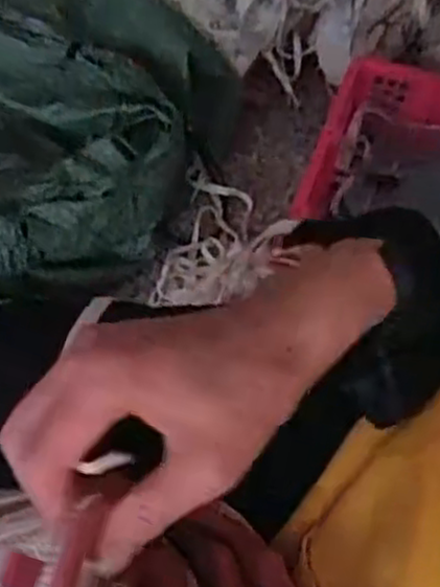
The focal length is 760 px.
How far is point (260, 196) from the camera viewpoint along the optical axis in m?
0.95

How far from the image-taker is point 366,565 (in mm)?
323

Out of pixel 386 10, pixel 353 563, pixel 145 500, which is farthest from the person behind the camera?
pixel 386 10

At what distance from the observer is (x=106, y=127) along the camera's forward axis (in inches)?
33.08

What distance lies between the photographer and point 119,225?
0.81 meters

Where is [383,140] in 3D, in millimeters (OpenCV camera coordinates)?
(180, -167, 922)

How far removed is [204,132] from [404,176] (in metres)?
0.24

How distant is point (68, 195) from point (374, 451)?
524mm

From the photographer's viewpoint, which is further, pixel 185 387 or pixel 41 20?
pixel 41 20

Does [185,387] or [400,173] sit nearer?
[185,387]

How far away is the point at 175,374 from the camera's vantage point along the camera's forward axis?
0.943ft

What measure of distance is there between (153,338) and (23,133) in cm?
63.1

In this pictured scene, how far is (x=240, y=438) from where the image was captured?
0.29m

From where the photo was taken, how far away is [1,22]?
884 millimetres

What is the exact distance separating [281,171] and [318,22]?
0.531 feet

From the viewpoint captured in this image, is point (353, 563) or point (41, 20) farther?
point (41, 20)

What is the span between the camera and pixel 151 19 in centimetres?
90.8

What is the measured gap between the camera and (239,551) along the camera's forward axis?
0.35m

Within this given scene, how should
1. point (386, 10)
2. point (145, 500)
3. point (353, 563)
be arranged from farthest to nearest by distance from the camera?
point (386, 10)
point (353, 563)
point (145, 500)

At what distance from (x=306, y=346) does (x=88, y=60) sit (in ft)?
2.20

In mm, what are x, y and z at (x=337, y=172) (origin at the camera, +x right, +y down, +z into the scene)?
(131, -135, 929)

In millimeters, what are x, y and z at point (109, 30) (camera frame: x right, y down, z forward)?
(-128, -292, 900)

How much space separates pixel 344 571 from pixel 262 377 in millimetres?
106
